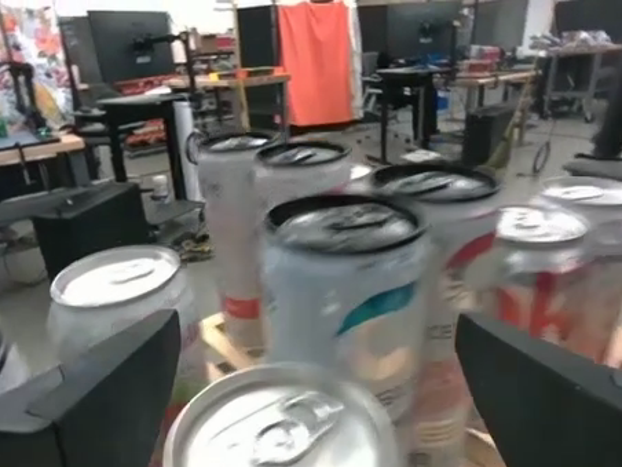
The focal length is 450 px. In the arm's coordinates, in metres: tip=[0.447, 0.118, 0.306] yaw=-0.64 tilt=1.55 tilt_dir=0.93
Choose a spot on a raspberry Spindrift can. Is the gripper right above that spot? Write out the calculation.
Raspberry Spindrift can: at (454, 193)
Spot straight below the gripper: (317, 423)
Error right in the picture ≈ 0.059 m
Error up in the picture ≈ 0.078 m
Picture right, in the arm's axes = (cos(yaw), sin(yaw)) = (cos(-0.64), sin(-0.64)) = (0.802, -0.597)
Picture up, in the arm's axes = (-sin(yaw), cos(yaw)) = (0.597, 0.802)
Move = error right × picture right + error up × picture up = 0.059 × (0.802, -0.597) + 0.078 × (0.597, 0.802) = (0.094, 0.027) m
New position = tip + move = (0.447, 0.118) + (0.094, 0.027) = (0.541, 0.145) m
Length of the move = √(0.094² + 0.027²) = 0.098 m
Lined up (within 0.02 m)? 0.098 ≥ 0.02, so no
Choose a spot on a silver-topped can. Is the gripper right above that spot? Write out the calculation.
Silver-topped can: at (124, 283)
Spot straight below the gripper: (317, 423)
Error right in the picture ≈ -0.077 m
Error up in the picture ≈ 0.080 m
Picture right, in the arm's axes = (cos(yaw), sin(yaw)) = (cos(-0.64), sin(-0.64)) = (0.802, -0.597)
Picture up, in the arm's axes = (-sin(yaw), cos(yaw)) = (0.597, 0.802)
Move = error right × picture right + error up × picture up = -0.077 × (0.802, -0.597) + 0.080 × (0.597, 0.802) = (-0.014, 0.110) m
New position = tip + move = (0.447, 0.118) + (-0.014, 0.110) = (0.433, 0.228) m
Length of the move = √((-0.014)² + 0.110²) = 0.111 m
Lined up (within 0.02 m)? 0.111 ≥ 0.02, so no
